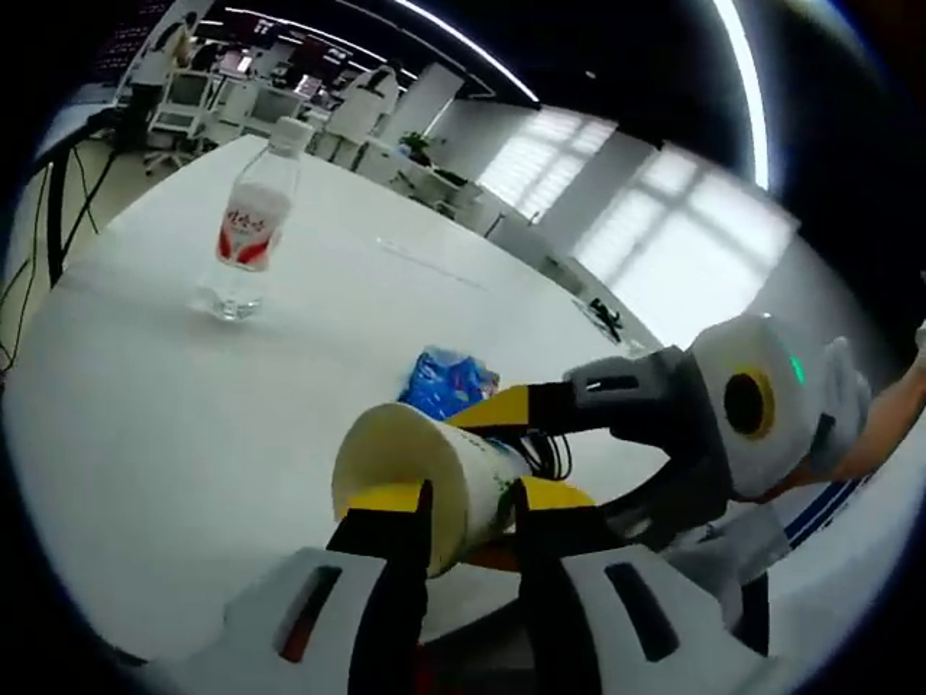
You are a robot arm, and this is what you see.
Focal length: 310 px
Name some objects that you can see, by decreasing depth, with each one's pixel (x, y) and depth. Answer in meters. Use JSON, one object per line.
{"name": "green potted plant", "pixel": [417, 144], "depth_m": 3.132}
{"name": "blue plastic snack package", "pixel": [442, 384], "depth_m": 0.304}
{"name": "clear plastic water bottle", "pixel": [259, 203], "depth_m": 0.161}

